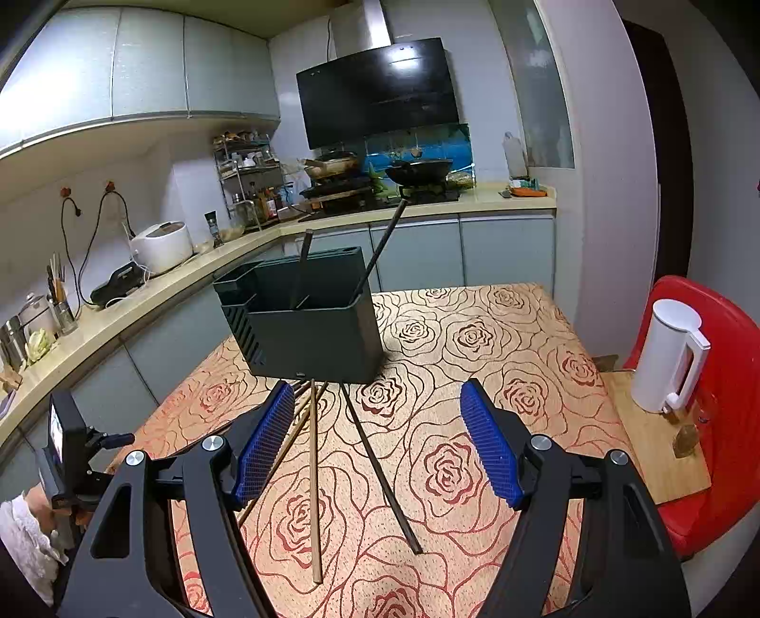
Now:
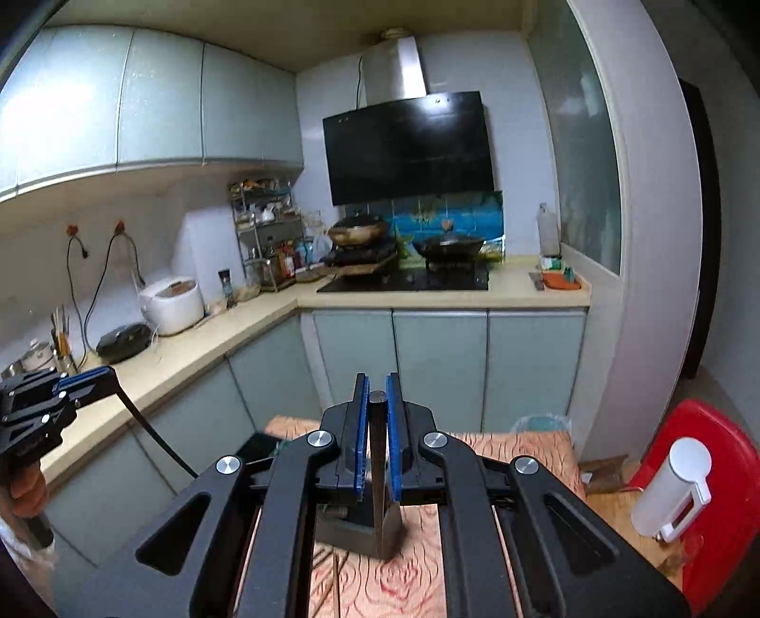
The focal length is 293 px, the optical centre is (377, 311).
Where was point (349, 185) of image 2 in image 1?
[324, 127]
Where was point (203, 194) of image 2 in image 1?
[188, 147]
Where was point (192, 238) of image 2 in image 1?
[179, 187]
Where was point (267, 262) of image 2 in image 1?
[250, 202]
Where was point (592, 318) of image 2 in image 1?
[561, 219]
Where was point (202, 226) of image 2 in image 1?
[188, 175]
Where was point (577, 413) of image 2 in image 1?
hidden
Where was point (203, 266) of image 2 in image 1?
[190, 211]
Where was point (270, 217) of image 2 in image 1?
[251, 164]
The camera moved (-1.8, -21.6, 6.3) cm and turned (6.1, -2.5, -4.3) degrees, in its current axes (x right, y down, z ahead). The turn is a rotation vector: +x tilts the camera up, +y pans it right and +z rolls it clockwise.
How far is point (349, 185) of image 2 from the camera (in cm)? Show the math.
Match in image 1: (324, 127)
Lens distortion: too large to triangulate
Estimated depth: about 143.1 cm
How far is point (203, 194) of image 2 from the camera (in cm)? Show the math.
Match in image 1: (188, 147)
Lens distortion: too large to triangulate
Estimated depth: about 113.4 cm
